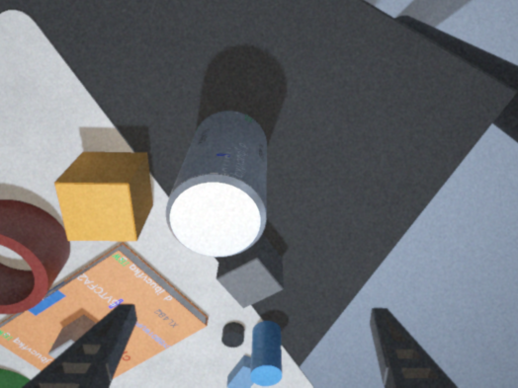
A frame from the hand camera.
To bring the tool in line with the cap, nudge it left.
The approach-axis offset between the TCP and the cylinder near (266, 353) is 19.7 centimeters.
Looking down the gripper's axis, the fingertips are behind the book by 21.8 centimeters.
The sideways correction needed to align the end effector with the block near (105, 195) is 13.4 centimeters to the left.
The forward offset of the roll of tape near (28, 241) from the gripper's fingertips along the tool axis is 18.6 centimeters.
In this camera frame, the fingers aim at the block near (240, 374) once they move down.
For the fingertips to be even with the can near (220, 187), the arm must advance 11.3 centimeters.
